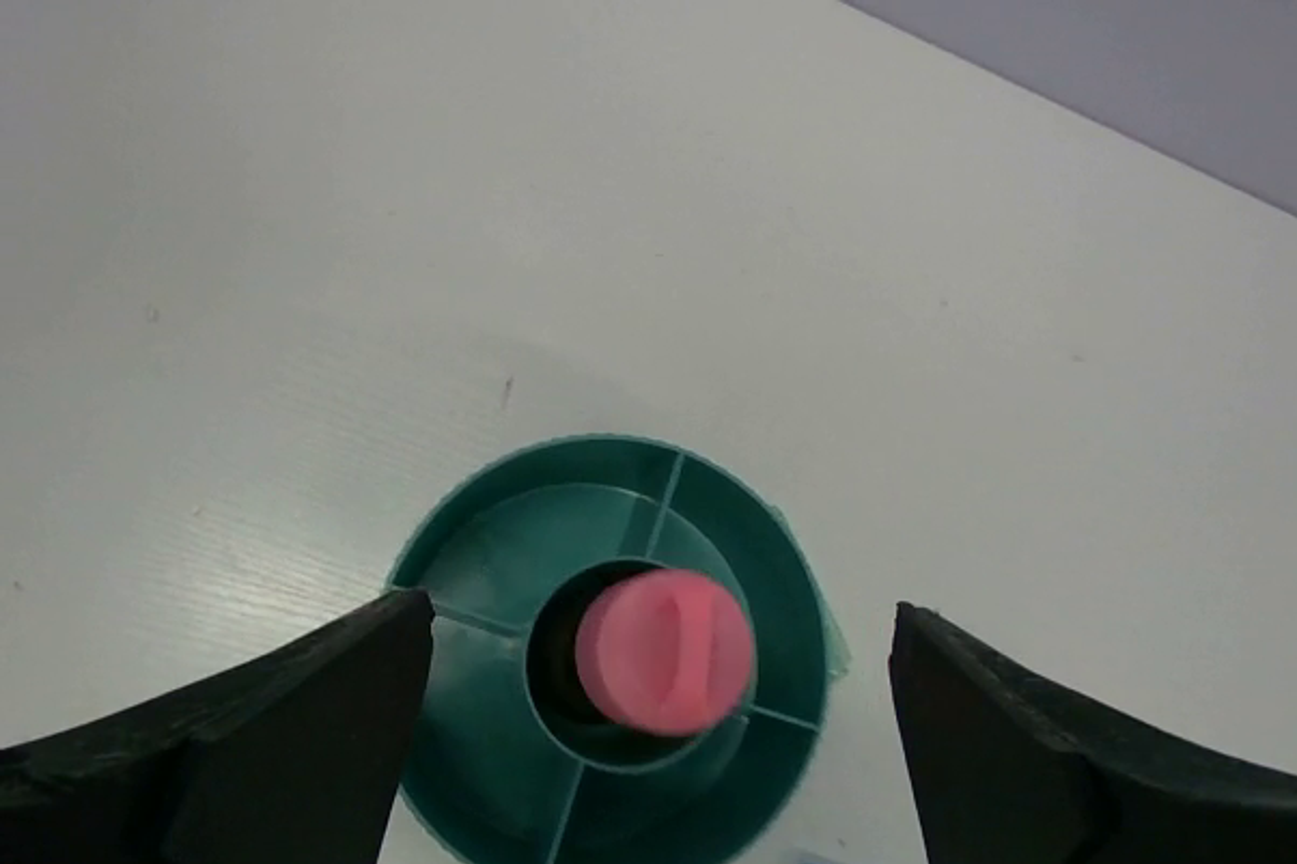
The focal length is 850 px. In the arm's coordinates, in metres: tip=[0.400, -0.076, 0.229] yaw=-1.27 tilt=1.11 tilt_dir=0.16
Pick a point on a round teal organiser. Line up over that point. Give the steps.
Round teal organiser: pixel (533, 765)
Spot straight below the gripper: (587, 645)
Gap right in the picture ~ 0.000 m
Gap up in the picture ~ -0.040 m
Picture right, in the arm's axes = (cos(yaw), sin(yaw)) = (cos(-1.27), sin(-1.27)) = (0.296, -0.955)
Picture up, in the arm's axes = (-sin(yaw), cos(yaw)) = (0.955, 0.296)
Move = gap right * picture right + gap up * picture up = 0.000 * (0.296, -0.955) + (-0.040) * (0.955, 0.296) = (-0.038, -0.012) m
New position = tip + move = (0.400, -0.076) + (-0.038, -0.012) = (0.362, -0.088) m
Distance to move = sqrt((-0.038)**2 + (-0.012)**2) = 0.040 m
Lined up before the move (within 0.02 m)? 0.040 >= 0.02, so no
